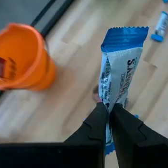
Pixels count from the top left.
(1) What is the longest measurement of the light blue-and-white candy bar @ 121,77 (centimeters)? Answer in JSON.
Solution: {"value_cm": 4.7}
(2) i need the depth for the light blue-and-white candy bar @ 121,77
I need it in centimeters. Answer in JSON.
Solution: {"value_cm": 9.3}
